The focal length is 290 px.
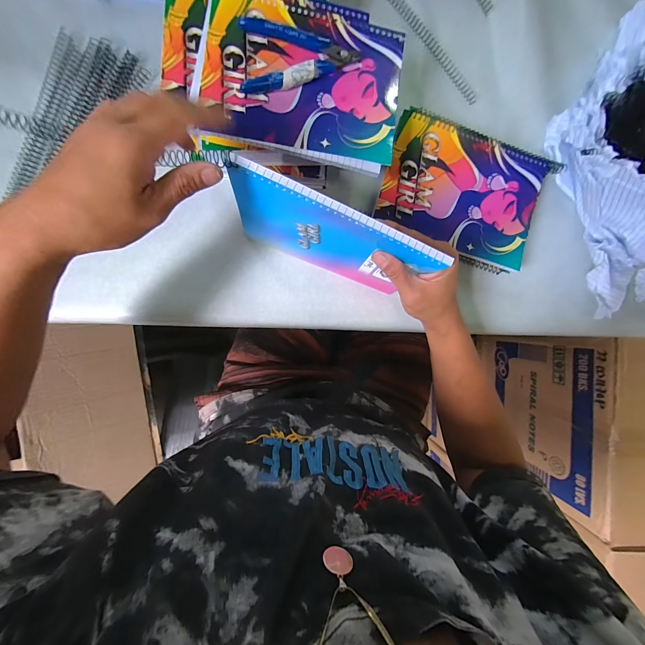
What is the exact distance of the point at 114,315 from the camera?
344mm

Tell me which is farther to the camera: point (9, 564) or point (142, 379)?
point (142, 379)

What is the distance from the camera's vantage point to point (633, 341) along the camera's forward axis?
45.0 centimetres

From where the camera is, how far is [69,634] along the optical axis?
122 mm

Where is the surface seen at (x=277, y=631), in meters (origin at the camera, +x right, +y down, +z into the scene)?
(-0.021, 0.142, 0.131)

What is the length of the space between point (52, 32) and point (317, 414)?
1.821ft

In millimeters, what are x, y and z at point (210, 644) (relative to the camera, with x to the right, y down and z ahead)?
(-49, 141, 126)

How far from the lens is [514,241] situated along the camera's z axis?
14.39 inches

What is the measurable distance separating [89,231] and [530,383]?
0.75m

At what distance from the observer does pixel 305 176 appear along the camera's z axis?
13.25 inches

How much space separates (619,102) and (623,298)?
255mm

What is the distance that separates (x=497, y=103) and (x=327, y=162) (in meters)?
0.30

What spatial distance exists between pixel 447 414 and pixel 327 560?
224mm

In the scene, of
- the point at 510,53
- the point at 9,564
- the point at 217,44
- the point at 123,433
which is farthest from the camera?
the point at 123,433

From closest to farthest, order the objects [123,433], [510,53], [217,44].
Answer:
[217,44]
[510,53]
[123,433]

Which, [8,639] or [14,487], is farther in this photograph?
[14,487]

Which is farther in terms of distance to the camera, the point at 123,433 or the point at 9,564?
the point at 123,433

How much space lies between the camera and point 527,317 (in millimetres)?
399

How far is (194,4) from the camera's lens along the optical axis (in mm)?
285

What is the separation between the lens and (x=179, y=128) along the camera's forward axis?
0.606 ft

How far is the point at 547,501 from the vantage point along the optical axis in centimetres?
26.5

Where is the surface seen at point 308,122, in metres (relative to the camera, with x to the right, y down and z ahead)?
(-0.014, -0.202, 0.290)

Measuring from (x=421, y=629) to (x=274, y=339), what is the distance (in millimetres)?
383
